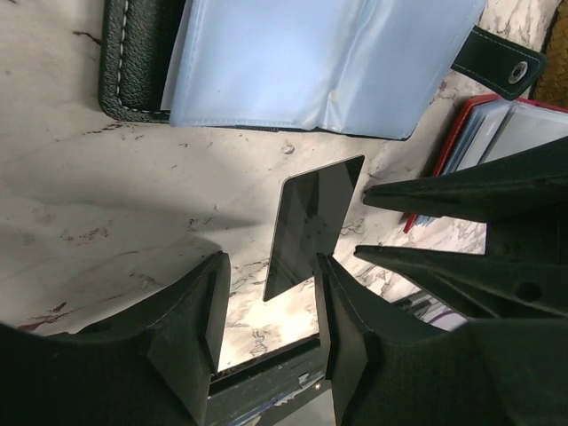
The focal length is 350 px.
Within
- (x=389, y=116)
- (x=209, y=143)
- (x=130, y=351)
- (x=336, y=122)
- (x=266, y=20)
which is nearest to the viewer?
(x=130, y=351)

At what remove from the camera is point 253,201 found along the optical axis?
14.3 centimetres

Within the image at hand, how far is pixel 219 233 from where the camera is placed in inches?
5.57

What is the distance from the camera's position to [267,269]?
0.183m

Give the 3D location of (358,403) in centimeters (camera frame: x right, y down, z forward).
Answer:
(1.5, 4.0, 7.4)

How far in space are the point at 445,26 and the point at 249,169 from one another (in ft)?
0.333

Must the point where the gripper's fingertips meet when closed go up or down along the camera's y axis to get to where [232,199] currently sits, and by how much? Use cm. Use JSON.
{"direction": "up", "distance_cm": 2.6}

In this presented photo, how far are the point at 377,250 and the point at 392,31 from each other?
3.99 inches

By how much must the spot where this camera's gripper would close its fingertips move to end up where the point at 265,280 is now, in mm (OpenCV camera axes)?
(-5, 16, 39)

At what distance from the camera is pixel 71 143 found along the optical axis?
0.085 meters

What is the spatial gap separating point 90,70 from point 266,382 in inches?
10.91

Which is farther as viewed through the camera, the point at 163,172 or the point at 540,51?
the point at 540,51

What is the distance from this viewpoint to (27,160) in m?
0.081

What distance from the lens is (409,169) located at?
226 millimetres

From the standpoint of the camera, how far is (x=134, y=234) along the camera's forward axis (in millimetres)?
114

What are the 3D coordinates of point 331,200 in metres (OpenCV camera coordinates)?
(0.023, -0.009, 0.183)

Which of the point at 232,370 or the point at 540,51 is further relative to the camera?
the point at 540,51

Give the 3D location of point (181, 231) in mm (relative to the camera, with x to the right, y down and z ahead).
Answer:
(-39, 5, 127)

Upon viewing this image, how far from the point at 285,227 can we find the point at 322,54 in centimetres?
8.3

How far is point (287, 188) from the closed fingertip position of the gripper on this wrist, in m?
0.032

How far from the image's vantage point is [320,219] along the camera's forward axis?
0.188 meters

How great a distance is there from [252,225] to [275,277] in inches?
1.98

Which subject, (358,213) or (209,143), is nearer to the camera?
(209,143)

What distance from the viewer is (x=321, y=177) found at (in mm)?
165

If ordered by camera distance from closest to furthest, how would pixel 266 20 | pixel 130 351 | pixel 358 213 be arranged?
1. pixel 130 351
2. pixel 266 20
3. pixel 358 213

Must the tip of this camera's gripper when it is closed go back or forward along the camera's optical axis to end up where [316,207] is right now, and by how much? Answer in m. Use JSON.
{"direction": "forward", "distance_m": 0.029}

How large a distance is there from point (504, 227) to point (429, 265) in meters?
0.066
